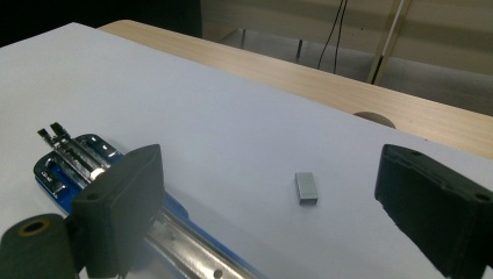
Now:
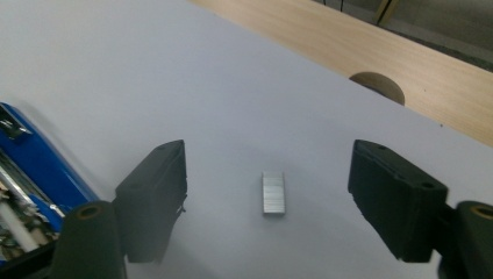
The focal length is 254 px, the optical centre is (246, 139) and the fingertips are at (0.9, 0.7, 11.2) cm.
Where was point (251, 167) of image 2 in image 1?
[282, 169]
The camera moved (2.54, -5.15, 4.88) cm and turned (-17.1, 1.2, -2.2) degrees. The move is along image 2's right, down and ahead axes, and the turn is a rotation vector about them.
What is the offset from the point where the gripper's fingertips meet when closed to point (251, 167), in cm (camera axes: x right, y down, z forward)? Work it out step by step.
Same point in image 1: (282, 169)
Lens distortion: small
Corrected for the turn = (282, 169) rotated by (17.1, -1.2, 2.2) degrees = (277, 94)
Shift in y = 94 - 167 = -73 px
Pixels from centre = 94 - 139 = -45 px
Depth = (focal length * move down - pixels from centre * move ahead) / shift = (254 * (-5.15) - (-45) * 4.88) / (-73) = (-1308.1 - (-219.6)) / (-73) = -1088.5 / (-73) = 14.9 cm
Right of the camera = (x - centre x) * depth / focal length = (251 - 246) * 14.9 / 254 = 0.3 cm
Down from the camera = (y - centre y) * depth / focal length = (167 - 139) * 14.9 / 254 = 1.6 cm
From the fingertips = (right, down, depth) - fingertips = (0.3, 1.6, 14.9) - (0.9, 0.7, 11.2) = (-0.6, 0.9, 3.7) cm
Between the fingers? no
